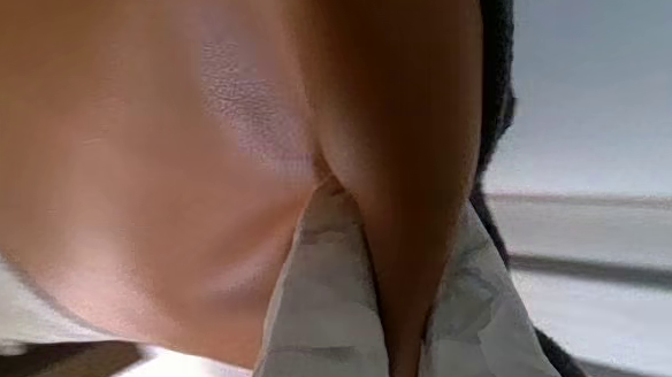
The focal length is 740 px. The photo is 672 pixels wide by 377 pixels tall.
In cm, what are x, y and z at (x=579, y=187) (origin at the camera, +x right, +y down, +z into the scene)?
(7.4, 0.0, 23.0)

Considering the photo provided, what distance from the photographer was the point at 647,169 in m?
0.21

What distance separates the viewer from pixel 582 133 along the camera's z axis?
22.1 centimetres

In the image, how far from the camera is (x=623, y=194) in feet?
0.72

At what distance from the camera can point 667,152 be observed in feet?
0.67

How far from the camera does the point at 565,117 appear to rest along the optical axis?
0.22 meters

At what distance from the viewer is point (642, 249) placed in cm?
22.3

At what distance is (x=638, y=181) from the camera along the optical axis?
0.705ft

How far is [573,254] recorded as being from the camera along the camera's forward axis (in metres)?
0.24

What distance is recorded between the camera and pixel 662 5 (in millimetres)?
187

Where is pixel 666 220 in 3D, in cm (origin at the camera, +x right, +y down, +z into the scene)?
(9.4, 0.9, 21.3)
